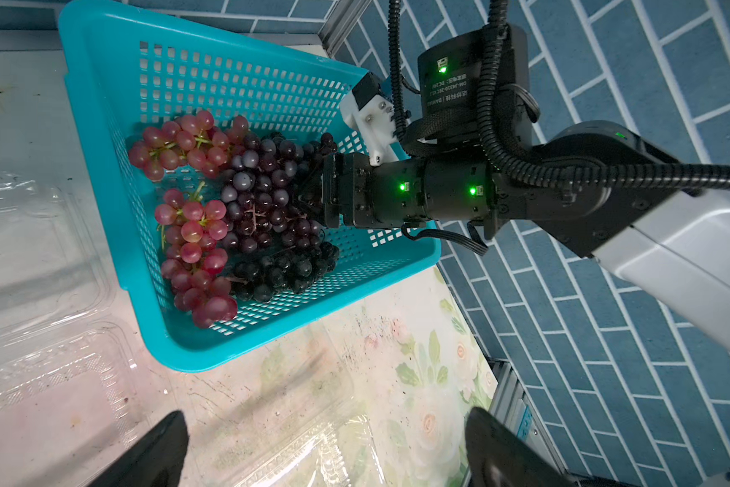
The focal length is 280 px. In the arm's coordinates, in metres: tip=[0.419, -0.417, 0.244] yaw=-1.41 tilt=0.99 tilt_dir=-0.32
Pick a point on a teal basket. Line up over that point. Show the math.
Teal basket: pixel (154, 66)
Going straight down, the gripper lands at: (189, 382)
Gap right in the image ≈ -0.082 m
Gap up in the image ≈ 0.243 m
Image right, in the arm's axes = (cos(yaw), sin(yaw)) = (cos(-1.41), sin(-1.41)) = (0.160, -0.987)
Image up, in the arm's axes = (-sin(yaw), cos(yaw)) = (0.987, 0.160)
Move = gap right × image right + gap up × image up = -0.082 × (0.160, -0.987) + 0.243 × (0.987, 0.160) = (0.227, 0.120) m
Target = tip + move = (0.419, -0.417) + (0.227, 0.120) = (0.646, -0.297) m
Distance to move = √(0.227² + 0.120²) = 0.257 m
Lined up already (within 0.02 m)? 0.257 ≥ 0.02, so no
